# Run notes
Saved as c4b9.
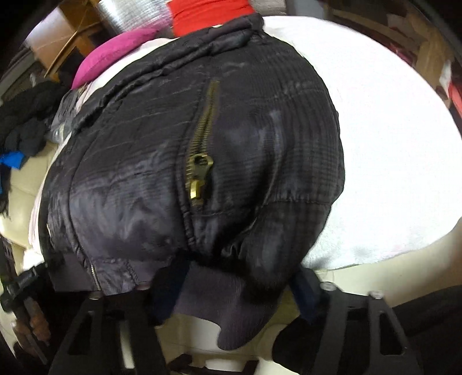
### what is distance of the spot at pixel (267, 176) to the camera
approximately 96 mm

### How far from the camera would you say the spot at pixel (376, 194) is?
approximately 116 mm

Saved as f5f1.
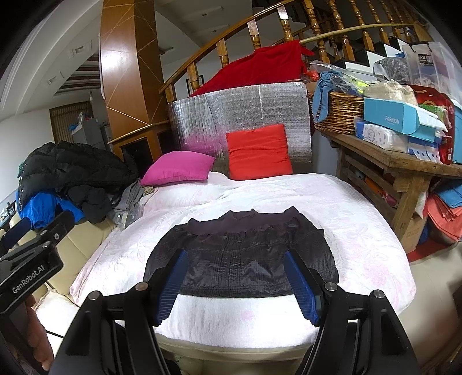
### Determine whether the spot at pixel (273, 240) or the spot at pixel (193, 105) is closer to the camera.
the spot at pixel (273, 240)

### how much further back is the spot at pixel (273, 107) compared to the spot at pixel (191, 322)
approximately 712 mm

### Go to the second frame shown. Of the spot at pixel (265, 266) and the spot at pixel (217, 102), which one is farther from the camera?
the spot at pixel (217, 102)

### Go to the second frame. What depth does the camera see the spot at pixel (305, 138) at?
approximately 1136 mm

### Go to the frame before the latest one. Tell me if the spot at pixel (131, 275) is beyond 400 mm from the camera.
no

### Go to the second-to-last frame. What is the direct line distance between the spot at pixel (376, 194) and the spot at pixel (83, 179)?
approximately 277 mm

